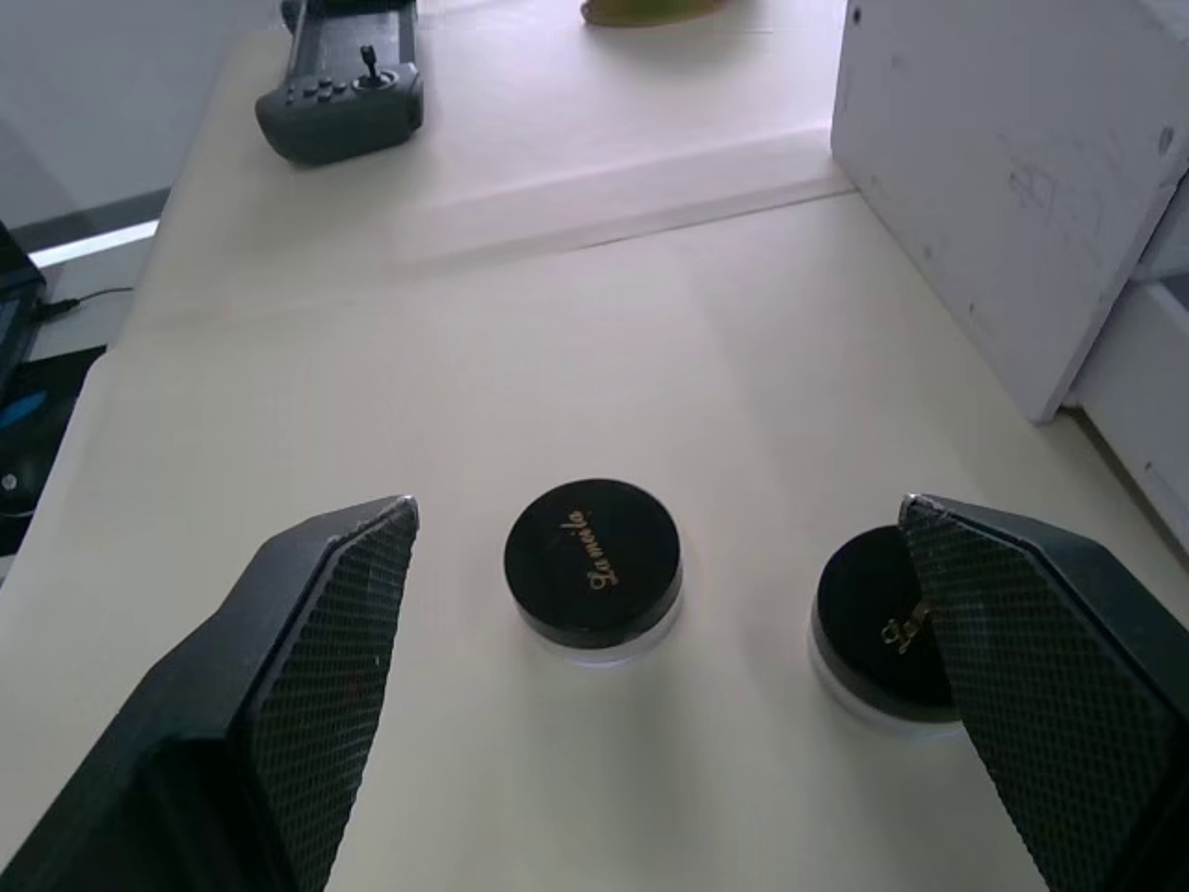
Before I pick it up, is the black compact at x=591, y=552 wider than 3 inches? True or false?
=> false
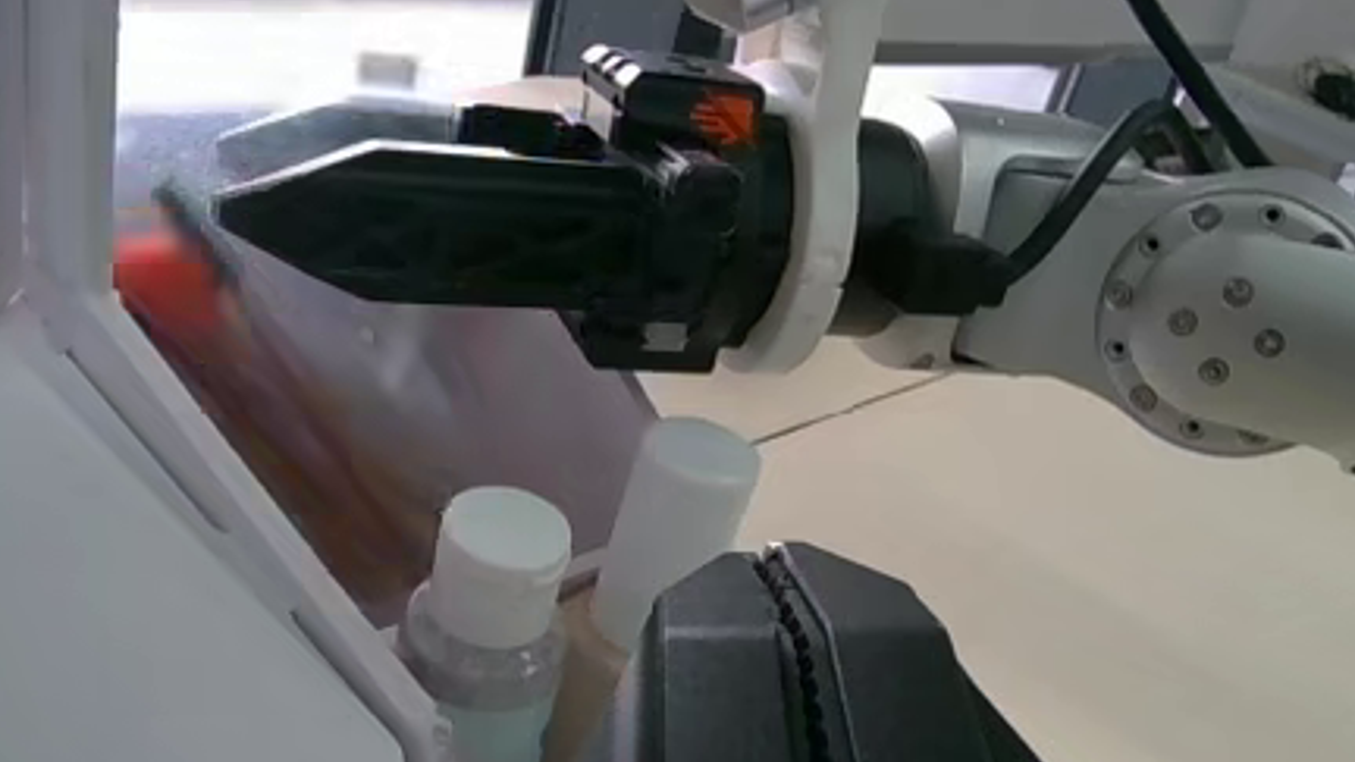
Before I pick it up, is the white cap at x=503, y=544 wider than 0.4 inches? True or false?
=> true
